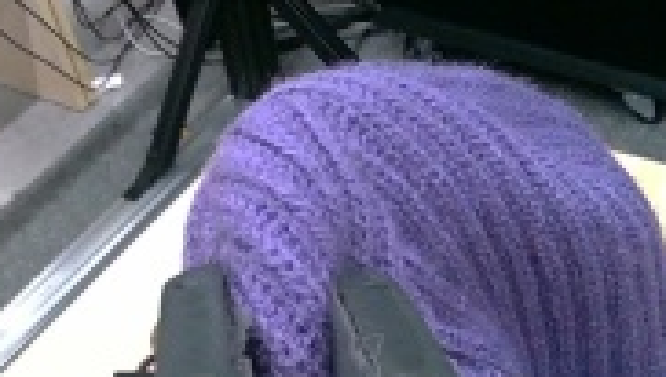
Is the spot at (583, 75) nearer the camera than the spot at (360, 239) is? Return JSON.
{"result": false}

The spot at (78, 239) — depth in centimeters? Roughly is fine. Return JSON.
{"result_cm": 137}

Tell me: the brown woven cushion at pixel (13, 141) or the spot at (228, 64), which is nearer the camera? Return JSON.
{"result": null}

